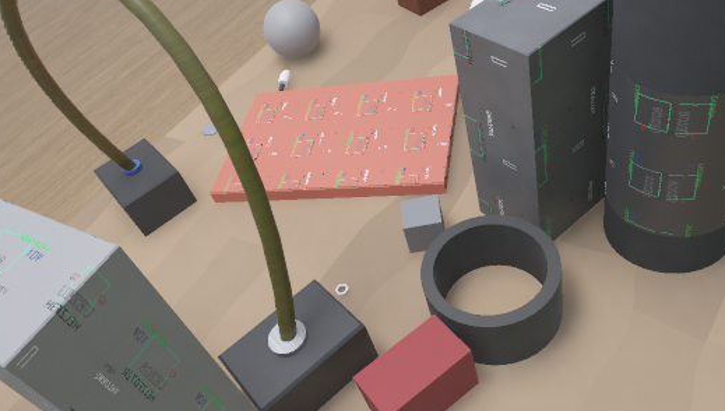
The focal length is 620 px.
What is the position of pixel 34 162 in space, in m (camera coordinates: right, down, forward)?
(-1.197, -0.155, 2.282)

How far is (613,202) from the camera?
0.42 m

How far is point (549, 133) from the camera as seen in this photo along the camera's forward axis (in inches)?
15.58

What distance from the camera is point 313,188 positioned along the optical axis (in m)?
0.56

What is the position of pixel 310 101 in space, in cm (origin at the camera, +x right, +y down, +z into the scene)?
(-5.5, -11.0, 65.8)

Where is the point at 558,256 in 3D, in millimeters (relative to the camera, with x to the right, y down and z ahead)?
(128, 33, 403)

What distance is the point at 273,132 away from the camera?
0.64 m

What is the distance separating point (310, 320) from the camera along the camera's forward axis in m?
0.42

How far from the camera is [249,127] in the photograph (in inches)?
25.69

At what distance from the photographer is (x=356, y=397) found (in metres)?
0.42

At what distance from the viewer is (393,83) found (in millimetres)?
644

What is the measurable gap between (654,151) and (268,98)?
1.416 feet

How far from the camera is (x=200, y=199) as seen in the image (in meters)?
0.61
